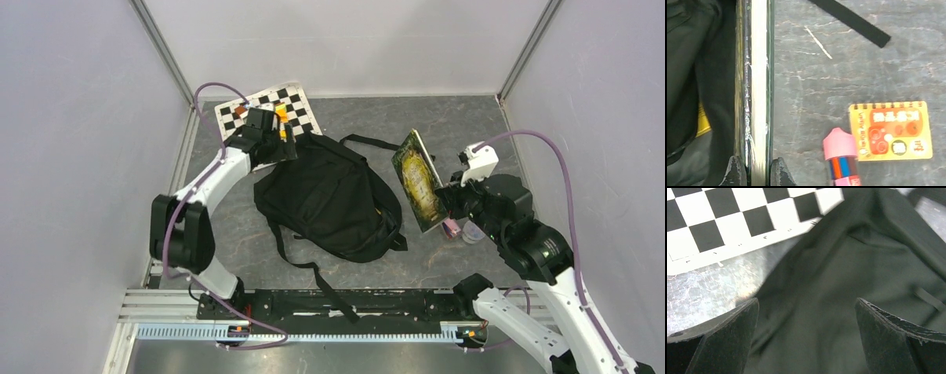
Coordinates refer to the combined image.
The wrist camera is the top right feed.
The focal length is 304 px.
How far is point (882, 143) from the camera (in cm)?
41.4
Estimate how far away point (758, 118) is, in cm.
13.3
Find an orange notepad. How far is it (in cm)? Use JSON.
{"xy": [890, 130], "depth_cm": 41.7}
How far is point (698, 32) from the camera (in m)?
0.376
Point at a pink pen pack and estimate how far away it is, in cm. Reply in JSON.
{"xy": [844, 177], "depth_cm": 37.2}
